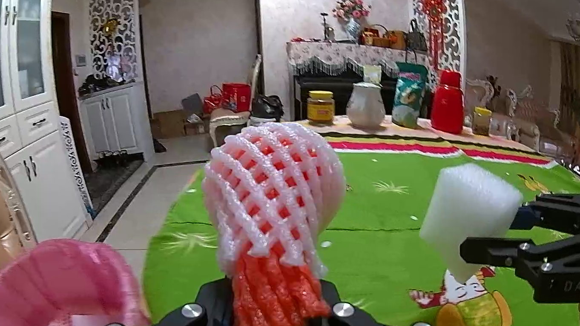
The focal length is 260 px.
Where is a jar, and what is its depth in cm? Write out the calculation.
Pixel: (320, 108)
Opposite edges: (305, 107), (335, 107)
Size in pixels = 335 - 305 = 30 px
True size ≈ 9.6 cm
Depth = focal length · true size / size in pixels = 260 · 9.6 / 30 = 83.2 cm
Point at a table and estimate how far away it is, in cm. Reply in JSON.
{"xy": [376, 215], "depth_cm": 34.0}
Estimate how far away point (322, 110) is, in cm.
79.9
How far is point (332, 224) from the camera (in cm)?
32.8
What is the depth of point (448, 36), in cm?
174.9
